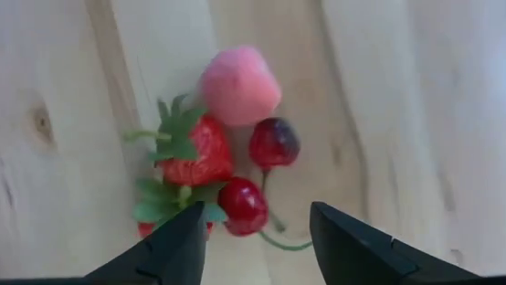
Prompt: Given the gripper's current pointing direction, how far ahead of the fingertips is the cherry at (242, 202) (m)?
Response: 0.015 m

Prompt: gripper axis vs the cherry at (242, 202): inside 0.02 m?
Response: yes

